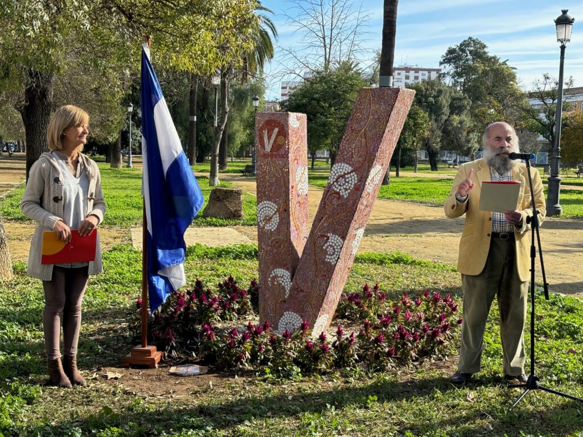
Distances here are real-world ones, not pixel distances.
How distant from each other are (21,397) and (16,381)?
0.29m

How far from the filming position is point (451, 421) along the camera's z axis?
3758mm

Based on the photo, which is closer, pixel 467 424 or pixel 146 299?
pixel 467 424

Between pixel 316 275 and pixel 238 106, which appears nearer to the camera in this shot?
pixel 316 275

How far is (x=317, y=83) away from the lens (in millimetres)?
31406

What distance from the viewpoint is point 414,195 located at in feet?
76.5

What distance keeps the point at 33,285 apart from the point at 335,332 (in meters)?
3.85

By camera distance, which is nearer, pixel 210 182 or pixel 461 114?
pixel 210 182

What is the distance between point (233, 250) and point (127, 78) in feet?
37.3

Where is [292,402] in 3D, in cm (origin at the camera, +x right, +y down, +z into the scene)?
(1, 122, 401)

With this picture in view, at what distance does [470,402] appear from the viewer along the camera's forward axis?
4.08 m

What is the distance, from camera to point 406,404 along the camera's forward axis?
4.01 metres

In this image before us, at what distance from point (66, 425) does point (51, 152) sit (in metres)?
1.82

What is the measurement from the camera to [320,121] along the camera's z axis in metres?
30.7

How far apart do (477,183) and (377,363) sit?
1.60 metres

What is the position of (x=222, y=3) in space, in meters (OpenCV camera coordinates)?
(-1.02, -3.15, 8.82)

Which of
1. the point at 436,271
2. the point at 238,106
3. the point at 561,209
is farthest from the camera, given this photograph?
the point at 238,106

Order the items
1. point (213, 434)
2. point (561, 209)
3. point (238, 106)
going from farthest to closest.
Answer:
point (238, 106), point (561, 209), point (213, 434)

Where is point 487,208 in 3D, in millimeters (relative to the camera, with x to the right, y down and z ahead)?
(1292, -66, 3959)

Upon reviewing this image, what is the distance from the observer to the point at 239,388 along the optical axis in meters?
4.24

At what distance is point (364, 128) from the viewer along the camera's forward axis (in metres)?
4.86

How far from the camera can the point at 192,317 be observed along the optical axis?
209 inches

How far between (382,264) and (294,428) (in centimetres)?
597
